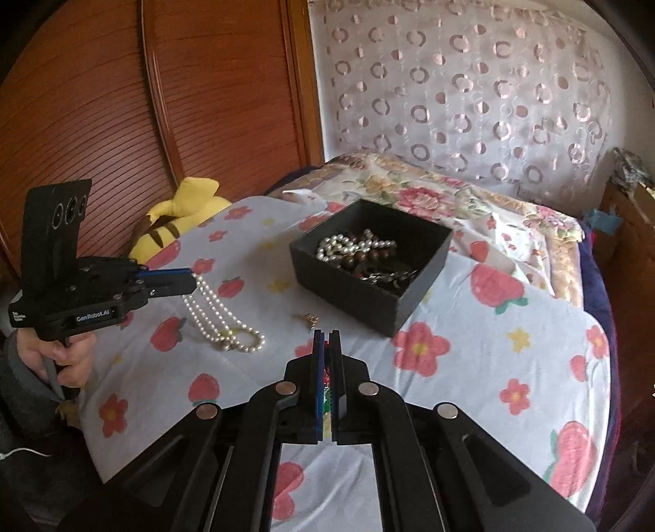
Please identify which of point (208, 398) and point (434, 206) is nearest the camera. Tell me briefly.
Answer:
Point (208, 398) is the nearer one.
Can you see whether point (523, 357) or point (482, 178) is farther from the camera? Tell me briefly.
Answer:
The more distant is point (482, 178).
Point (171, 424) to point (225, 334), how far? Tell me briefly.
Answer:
Approximately 11.3 centimetres.
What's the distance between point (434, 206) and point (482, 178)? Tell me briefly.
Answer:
The distance is about 109.7 centimetres.
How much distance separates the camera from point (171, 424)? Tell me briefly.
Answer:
Point (171, 424) sits about 17.1 centimetres away.
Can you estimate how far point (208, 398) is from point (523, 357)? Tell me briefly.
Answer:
roughly 30.5 centimetres
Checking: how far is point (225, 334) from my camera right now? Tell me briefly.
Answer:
24.7 centimetres from the camera.
